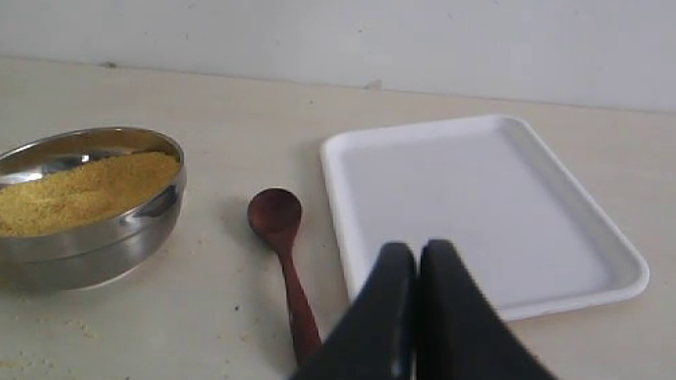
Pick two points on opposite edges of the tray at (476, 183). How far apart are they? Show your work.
Actual size ~ 20.1 cm
Edge pixels: (337, 236), (598, 205)
Size in the image = sqrt((598 - 337)**2 + (236 - 205)**2) = 263 px
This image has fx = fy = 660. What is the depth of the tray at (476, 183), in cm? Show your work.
Depth = focal length * actual size / size in the image = 660 * 20.1 / 263 = 50.4 cm
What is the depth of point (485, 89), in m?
0.713
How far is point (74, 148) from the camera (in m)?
0.505
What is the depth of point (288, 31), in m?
0.733
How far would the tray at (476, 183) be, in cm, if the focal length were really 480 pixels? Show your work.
Depth = focal length * actual size / size in the image = 480 * 20.1 / 263 = 36.7 cm
